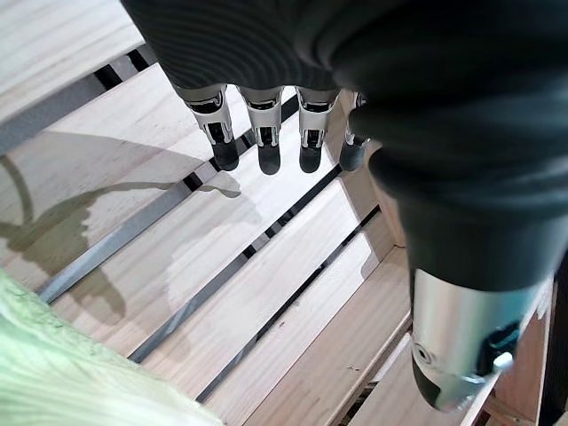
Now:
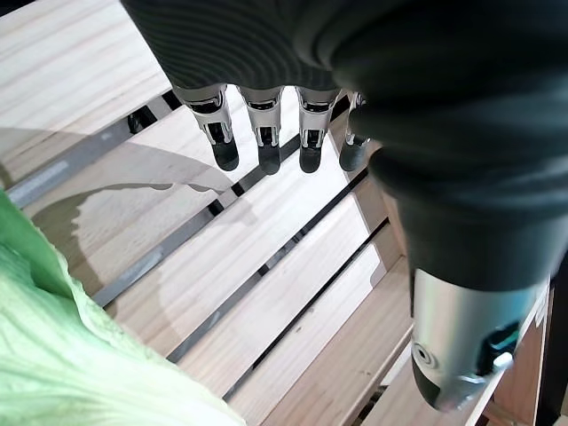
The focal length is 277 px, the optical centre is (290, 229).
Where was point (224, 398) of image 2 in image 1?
[198, 398]
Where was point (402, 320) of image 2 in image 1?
[394, 313]
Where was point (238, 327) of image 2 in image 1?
[213, 321]
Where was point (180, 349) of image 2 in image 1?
[147, 345]
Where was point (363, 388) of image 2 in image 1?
[351, 385]
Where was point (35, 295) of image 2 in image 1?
out of view
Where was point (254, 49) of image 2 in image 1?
on the gripper
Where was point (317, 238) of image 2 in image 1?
[300, 226]
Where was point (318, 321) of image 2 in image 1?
[303, 315]
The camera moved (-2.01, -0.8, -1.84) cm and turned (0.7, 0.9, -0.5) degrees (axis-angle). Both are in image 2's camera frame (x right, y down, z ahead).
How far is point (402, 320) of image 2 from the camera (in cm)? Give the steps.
Match in image 1: (394, 313)
Lens distortion: small
With the camera's turn undone = (394, 313) rotated by (-0.7, -0.9, 0.5) degrees = (389, 317)
Parallax in x = 389 - 402 = -13 px
Pixels from centre = 389 - 290 = 99 px
Depth = (focal length * move right - pixels from centre * move ahead) / parallax = (277 * (-2.01) - 99 * (-1.84)) / (-13) = (-556.77 - (-182.16)) / (-13) = -374.61 / (-13) = 28.8 cm
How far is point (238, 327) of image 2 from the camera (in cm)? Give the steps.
Match in image 1: (213, 321)
Lens distortion: small
With the camera's turn undone = (213, 321) rotated by (-0.7, -0.9, 0.5) degrees = (207, 324)
Parallax in x = 207 - 238 = -31 px
Pixels from centre = 207 - 290 = -83 px
Depth = (focal length * move right - pixels from centre * move ahead) / parallax = (277 * (-2.01) - (-83) * (-1.84)) / (-31) = (-556.77 - 152.72) / (-31) = -709.49 / (-31) = 22.9 cm
